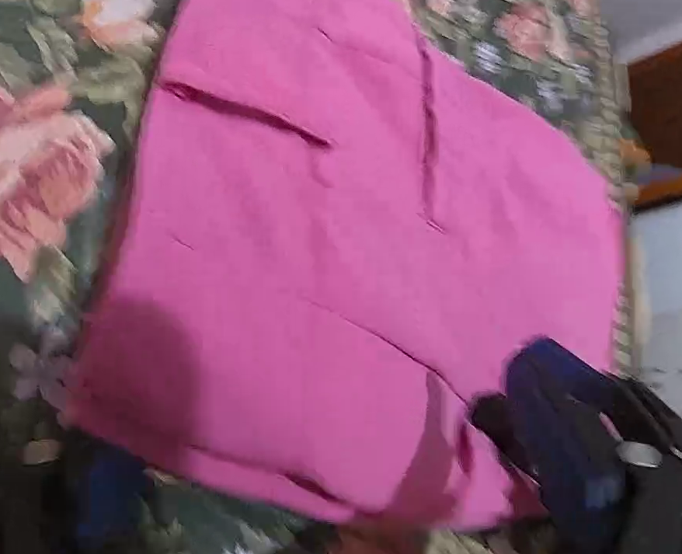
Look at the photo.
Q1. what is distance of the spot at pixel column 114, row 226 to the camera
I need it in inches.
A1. Approximately 4.3 inches.

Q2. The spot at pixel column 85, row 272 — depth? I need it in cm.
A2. Approximately 10.5 centimetres.

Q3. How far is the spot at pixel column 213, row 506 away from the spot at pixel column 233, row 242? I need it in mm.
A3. Approximately 66 millimetres.

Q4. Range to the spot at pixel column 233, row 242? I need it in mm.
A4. Approximately 117 millimetres.

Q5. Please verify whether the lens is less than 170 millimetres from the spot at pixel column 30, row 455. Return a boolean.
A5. True

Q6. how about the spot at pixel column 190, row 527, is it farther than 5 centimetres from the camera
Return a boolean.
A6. True

